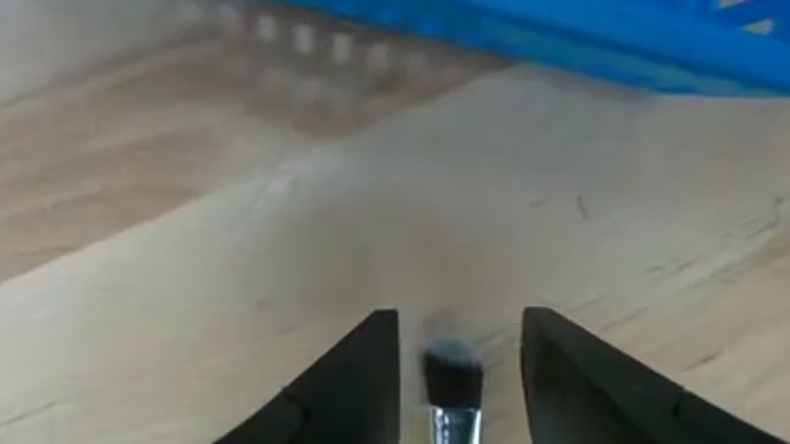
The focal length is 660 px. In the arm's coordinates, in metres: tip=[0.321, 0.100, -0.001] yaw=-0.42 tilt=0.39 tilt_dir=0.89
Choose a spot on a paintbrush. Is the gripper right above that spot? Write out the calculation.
Paintbrush: at (451, 430)
Where the gripper would land: (460, 330)
Offset right in the image ≈ -0.002 m
Offset up in the image ≈ -0.018 m
Image right, in the arm's axes = (cos(yaw), sin(yaw)) = (cos(-0.42), sin(-0.42)) = (0.913, -0.408)
Image up, in the arm's axes = (-sin(yaw), cos(yaw)) = (0.408, 0.913)
Move = offset right × image right + offset up × image up = -0.002 × (0.913, -0.408) + (-0.018) × (0.408, 0.913) = (-0.009, -0.016) m
Goal = tip + move = (0.321, 0.100) + (-0.009, -0.016) = (0.312, 0.084) m
Length of the move = √((-0.009)² + (-0.016)²) = 0.018 m
Lined up (within 0.02 m)? 0.018 < 0.02, so yes
